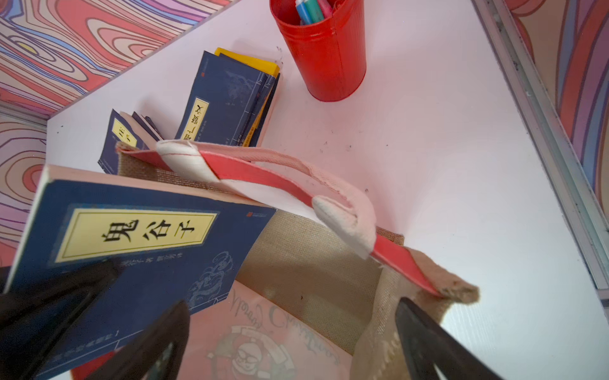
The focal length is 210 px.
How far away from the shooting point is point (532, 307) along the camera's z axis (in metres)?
0.255

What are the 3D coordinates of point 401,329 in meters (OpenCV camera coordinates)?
(0.048, 0.058, 0.094)

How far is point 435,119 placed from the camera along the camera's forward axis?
31.7 cm

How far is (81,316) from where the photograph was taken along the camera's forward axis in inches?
5.18

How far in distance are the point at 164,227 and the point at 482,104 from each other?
1.354 ft

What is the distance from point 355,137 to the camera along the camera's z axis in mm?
354

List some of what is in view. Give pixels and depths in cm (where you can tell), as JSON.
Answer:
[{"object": "coarse jute wall", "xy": [375, 316]}, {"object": "yellow title label", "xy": [135, 232], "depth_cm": 14.0}]

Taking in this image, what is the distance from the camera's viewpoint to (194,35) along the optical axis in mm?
518

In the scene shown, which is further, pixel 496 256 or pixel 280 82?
pixel 280 82

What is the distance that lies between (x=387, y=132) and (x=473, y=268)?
210 mm

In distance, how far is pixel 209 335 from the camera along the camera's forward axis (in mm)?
271

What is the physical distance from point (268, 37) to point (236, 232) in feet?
1.321

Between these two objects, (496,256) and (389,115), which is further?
(389,115)

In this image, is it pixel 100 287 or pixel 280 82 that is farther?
pixel 280 82

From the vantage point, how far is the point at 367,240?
109 millimetres

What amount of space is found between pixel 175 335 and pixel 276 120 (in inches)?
14.76

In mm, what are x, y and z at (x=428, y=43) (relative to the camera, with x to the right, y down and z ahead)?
(214, -216, 336)

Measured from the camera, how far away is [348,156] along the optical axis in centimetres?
35.3
